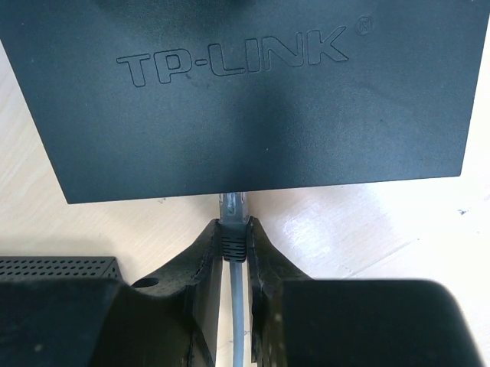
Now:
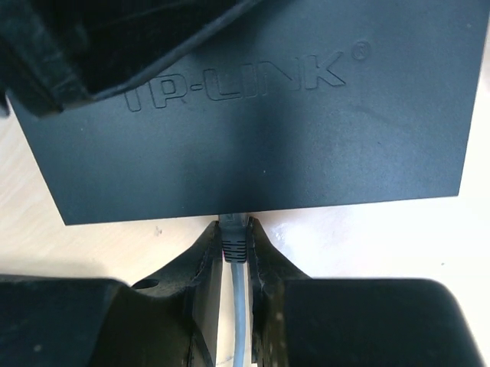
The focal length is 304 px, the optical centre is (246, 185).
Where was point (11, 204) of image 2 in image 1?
[15, 181]
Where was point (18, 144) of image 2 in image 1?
[17, 116]
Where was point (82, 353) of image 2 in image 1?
on the gripper
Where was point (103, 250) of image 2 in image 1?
[109, 224]
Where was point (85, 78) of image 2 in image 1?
moved
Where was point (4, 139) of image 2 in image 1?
[3, 112]
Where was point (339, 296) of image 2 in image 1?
on the gripper
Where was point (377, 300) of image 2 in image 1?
on the gripper
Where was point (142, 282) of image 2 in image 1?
on the gripper
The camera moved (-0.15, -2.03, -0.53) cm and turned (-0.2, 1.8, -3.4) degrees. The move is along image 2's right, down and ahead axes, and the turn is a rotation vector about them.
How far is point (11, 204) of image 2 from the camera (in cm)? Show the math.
Match in image 1: (15, 181)
Lens distortion: small
Corrected for the turn = (15, 181) rotated by (0.2, -1.8, 3.4) degrees = (0, 166)
Shift in y = 166 - 204 = -38 px
Pixels from centre = 166 - 185 = -19 px
Depth = (focal length × move down - pixels from centre × move ahead) / shift = (304 × (-2.03) - (-19) × (-0.53)) / (-38) = (-617.12 - 10.07) / (-38) = -627.19 / (-38) = 16.5 cm
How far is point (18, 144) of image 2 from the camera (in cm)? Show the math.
Match in image 1: (17, 116)
Lens distortion: small
Corrected for the turn = (17, 116) rotated by (0.2, -1.8, 3.4) degrees = (6, 99)
Shift in y = 99 - 144 = -45 px
Pixels from centre = 99 - 185 = -86 px
Depth = (focal length × move down - pixels from centre × move ahead) / shift = (304 × (-2.03) - (-86) × (-0.53)) / (-45) = (-617.12 - 45.58) / (-45) = -662.7 / (-45) = 14.7 cm
